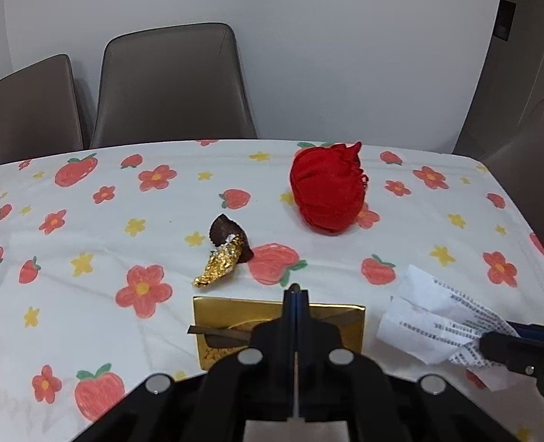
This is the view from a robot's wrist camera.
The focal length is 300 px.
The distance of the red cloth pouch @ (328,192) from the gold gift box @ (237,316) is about 0.145 m.
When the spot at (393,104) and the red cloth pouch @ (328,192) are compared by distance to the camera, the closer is the red cloth pouch @ (328,192).
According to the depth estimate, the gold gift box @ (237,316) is 0.150 m from the camera.
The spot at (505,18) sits 1.386 m from the camera.
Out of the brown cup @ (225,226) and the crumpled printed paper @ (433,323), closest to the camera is the crumpled printed paper.
